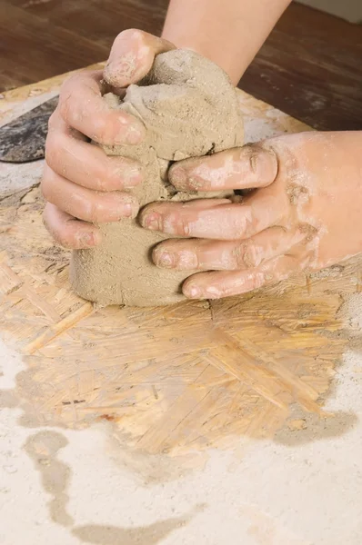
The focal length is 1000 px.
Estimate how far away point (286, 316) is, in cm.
60.8
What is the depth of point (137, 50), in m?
0.551
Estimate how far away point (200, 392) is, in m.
0.552
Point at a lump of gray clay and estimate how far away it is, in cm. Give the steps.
Position in the image: (173, 136)
Endpoints: (111, 303), (202, 58)
Apparent span = sqrt((202 - 111)**2 + (303 - 58)**2) = 261 px
Actual span ~ 14.5 cm
Depth = focal length * actual span / apparent span = 1000 * 14.5 / 261 = 55.6 cm
